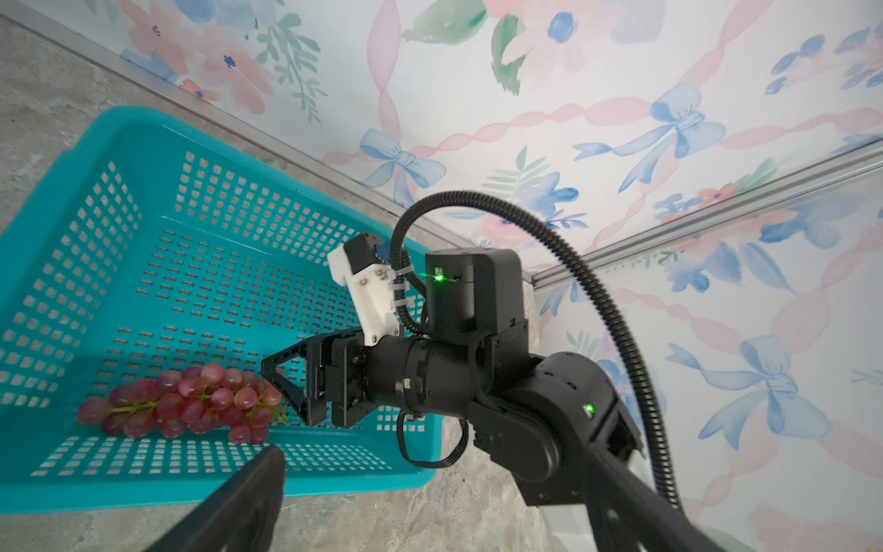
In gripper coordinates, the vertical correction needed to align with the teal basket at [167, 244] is 22 mm down.
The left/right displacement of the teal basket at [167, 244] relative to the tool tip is 272 mm to the left.
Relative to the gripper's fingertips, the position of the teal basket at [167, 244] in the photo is higher.
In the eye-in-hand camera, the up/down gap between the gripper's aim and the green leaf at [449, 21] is 171 mm up.
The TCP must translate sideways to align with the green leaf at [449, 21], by 15 mm to the right.
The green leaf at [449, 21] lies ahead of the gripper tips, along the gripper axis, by 349 mm.
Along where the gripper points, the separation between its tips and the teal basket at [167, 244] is 234 mm.
